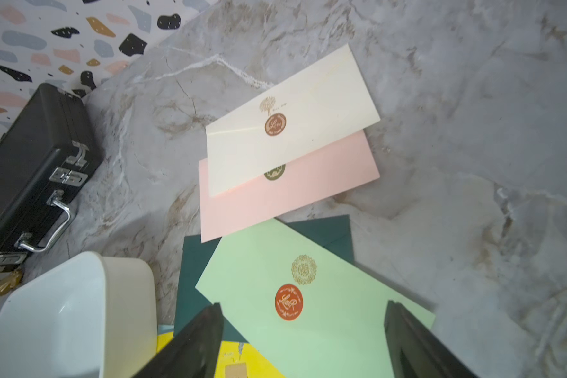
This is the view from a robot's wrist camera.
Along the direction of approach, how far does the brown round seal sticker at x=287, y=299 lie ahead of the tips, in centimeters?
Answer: Roughly 8.6 centimeters.
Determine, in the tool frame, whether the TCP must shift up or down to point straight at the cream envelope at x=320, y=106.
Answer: In the gripper's own frame, pointing straight at the cream envelope at x=320, y=106 requires the gripper to move up.
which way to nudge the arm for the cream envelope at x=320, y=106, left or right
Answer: Right, as far as I can tell.
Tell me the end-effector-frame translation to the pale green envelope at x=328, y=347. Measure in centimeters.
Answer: The TCP reaches the pale green envelope at x=328, y=347 after a tool-frame translation of 2.1 centimeters right, 11.7 centimeters down and 5.3 centimeters forward.
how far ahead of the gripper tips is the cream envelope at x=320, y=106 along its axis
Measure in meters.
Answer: The cream envelope at x=320, y=106: 0.202 meters.
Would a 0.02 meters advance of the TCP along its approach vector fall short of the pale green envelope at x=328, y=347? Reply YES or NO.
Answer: YES
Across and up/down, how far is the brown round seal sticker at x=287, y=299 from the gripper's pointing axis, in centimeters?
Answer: It's 1.7 centimeters left and 10.0 centimeters down in the gripper's frame.
